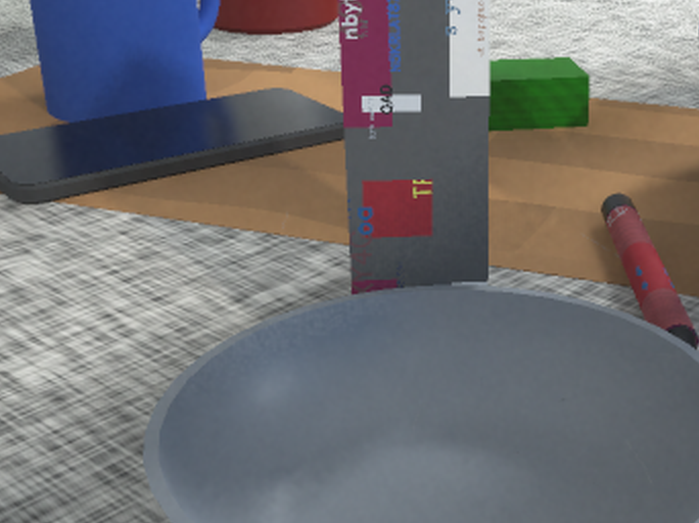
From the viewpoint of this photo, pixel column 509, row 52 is 689 mm away.
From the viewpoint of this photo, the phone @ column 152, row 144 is 512 mm away.
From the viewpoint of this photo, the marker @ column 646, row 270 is 361 mm away.
